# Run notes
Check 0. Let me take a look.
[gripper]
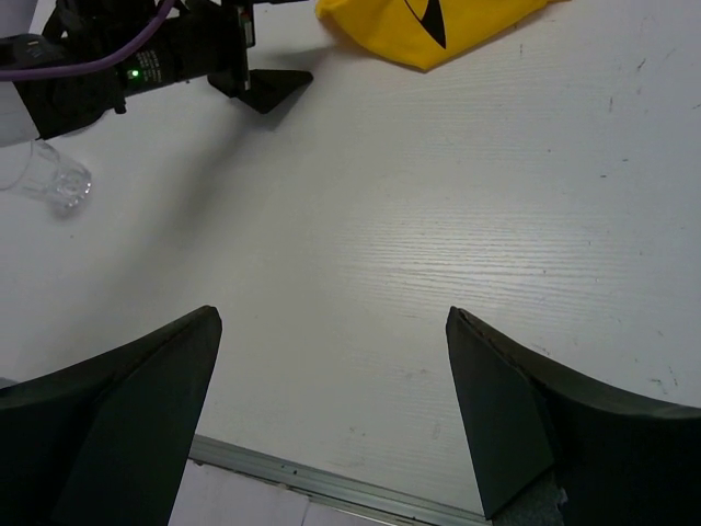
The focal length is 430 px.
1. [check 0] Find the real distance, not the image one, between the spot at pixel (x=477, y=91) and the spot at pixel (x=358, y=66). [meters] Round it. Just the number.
0.14
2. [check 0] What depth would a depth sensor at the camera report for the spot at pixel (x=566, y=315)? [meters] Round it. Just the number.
0.36
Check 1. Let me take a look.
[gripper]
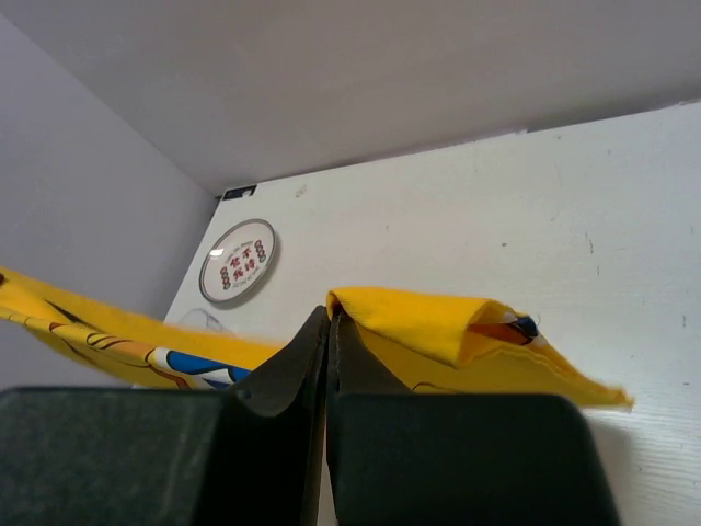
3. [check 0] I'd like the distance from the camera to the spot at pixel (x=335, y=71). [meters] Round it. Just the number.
0.49
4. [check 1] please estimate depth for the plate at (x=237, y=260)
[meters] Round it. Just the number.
0.90
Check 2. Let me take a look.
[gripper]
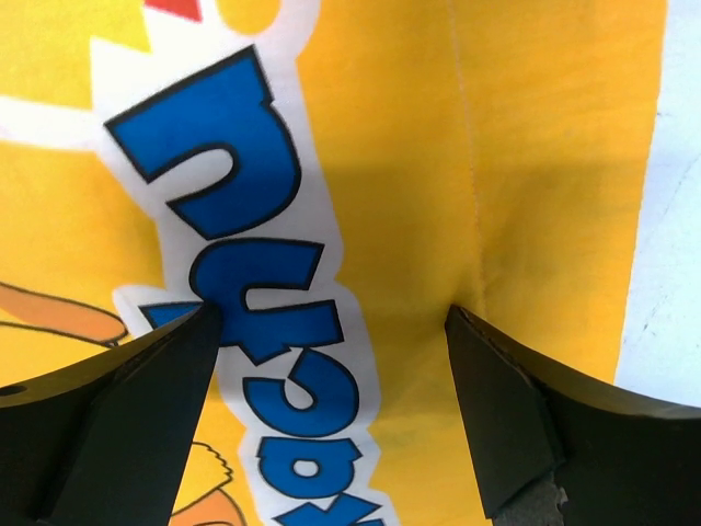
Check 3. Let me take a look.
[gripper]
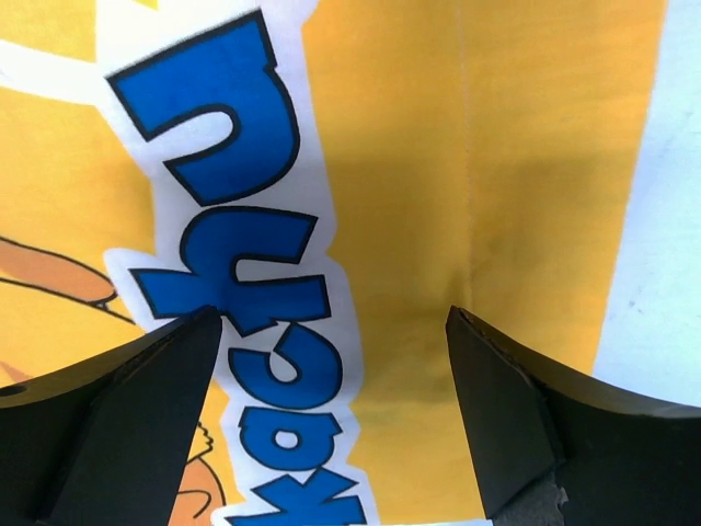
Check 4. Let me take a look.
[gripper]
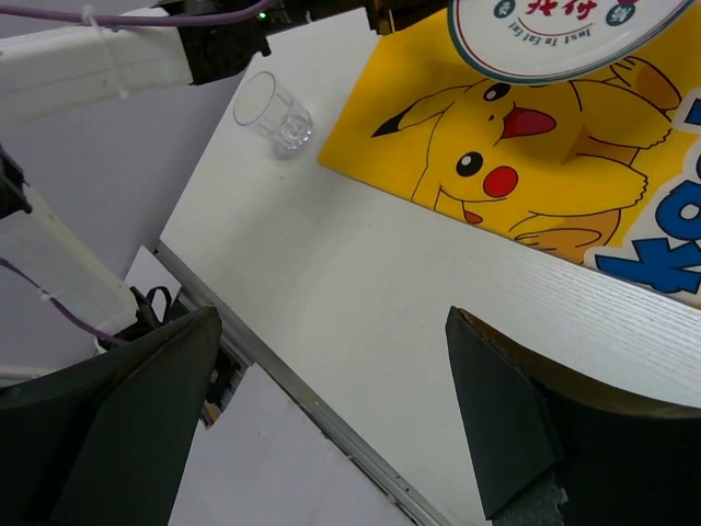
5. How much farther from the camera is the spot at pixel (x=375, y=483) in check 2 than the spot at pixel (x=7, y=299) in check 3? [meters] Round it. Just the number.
0.04
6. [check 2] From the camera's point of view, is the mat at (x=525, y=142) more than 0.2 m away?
No.
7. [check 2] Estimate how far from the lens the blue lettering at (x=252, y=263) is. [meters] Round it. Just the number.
0.13
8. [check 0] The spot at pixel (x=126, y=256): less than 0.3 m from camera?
No.
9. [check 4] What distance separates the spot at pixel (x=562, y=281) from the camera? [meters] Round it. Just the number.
0.38
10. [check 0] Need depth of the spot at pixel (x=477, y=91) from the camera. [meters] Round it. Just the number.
0.43
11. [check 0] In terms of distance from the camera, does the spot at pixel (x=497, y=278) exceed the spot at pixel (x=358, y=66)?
No.
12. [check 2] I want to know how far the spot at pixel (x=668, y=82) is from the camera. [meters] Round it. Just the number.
0.11
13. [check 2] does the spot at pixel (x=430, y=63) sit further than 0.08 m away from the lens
Yes.
